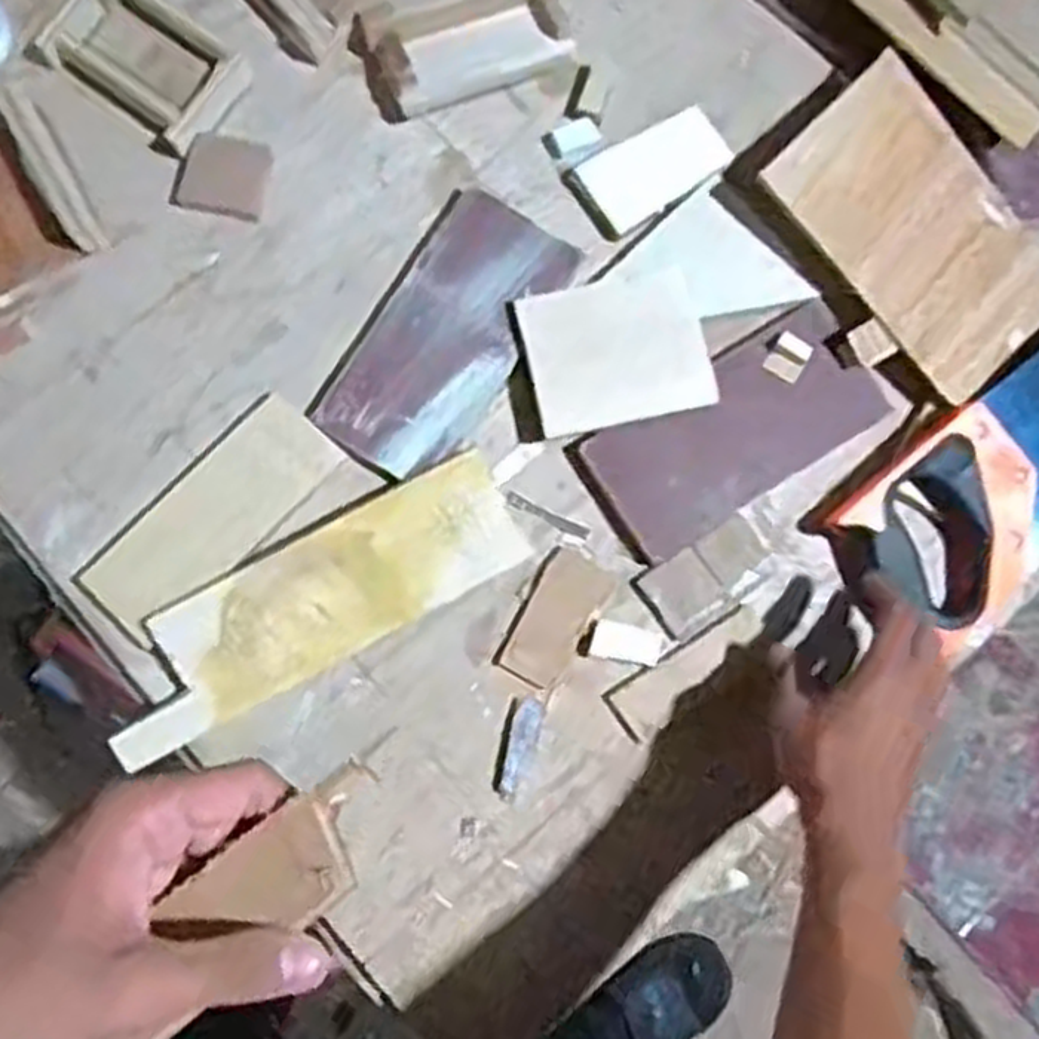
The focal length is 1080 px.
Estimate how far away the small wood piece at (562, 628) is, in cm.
69.7
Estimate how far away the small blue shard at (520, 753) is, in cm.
68.8
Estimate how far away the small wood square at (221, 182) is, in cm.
72.8
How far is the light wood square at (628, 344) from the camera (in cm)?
70.7
